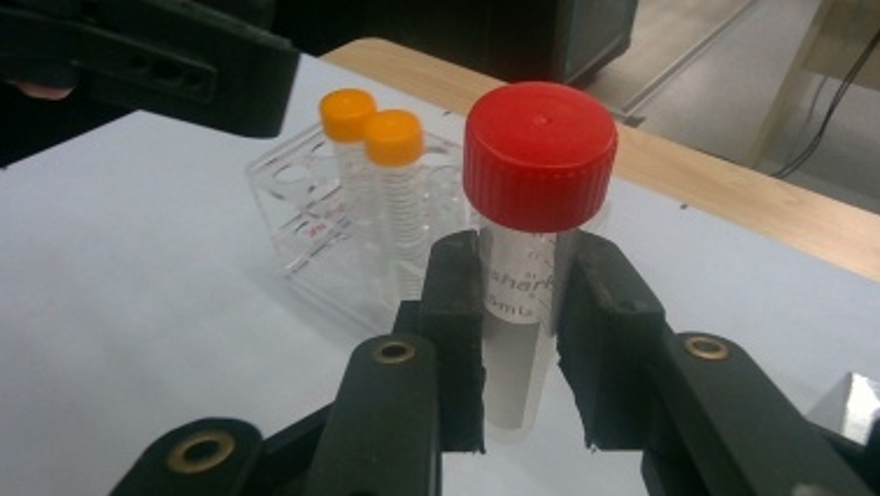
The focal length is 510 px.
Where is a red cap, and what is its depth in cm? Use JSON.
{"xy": [541, 143], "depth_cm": 6.3}
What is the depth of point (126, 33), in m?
0.104
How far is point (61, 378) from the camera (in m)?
0.243
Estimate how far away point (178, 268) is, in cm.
29.3
